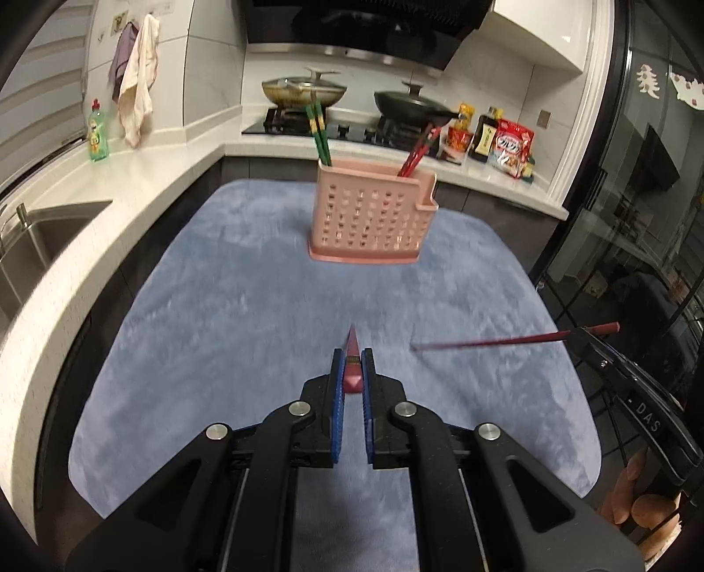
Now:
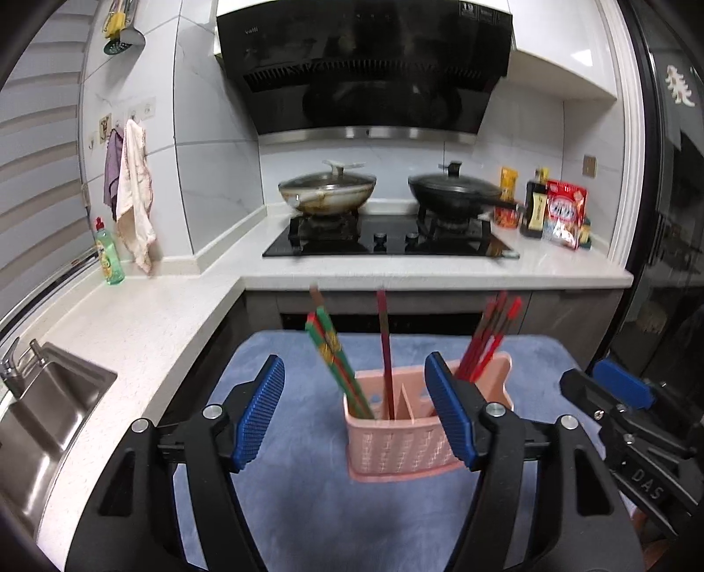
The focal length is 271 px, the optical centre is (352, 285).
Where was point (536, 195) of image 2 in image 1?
[486, 126]
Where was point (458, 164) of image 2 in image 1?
[419, 86]
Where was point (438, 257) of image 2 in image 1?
[391, 149]
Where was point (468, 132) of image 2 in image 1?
[437, 68]
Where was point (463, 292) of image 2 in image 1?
hidden
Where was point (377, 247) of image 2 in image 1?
[340, 136]
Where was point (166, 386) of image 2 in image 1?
[159, 200]
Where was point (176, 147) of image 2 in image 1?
[188, 37]
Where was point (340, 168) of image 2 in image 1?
[318, 73]
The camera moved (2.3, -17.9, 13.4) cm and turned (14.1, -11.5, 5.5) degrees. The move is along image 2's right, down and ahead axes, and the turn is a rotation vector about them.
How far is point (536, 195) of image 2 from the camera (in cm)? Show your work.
Match in image 1: (486, 126)
Lens distortion: too large to triangulate
Estimated depth ≈ 77.9 cm
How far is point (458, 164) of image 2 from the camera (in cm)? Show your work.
Match in image 1: (419, 86)
Lens distortion: too large to triangulate
Estimated depth ≈ 75.4 cm
